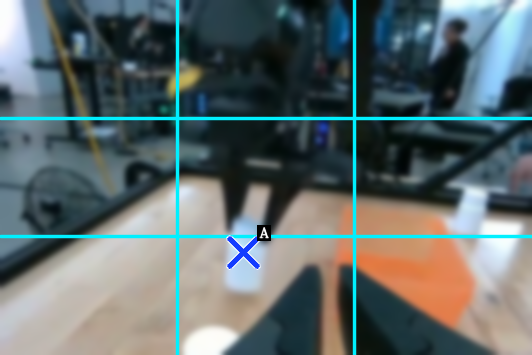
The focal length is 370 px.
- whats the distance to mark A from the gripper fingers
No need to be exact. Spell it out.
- twenty-seven centimetres
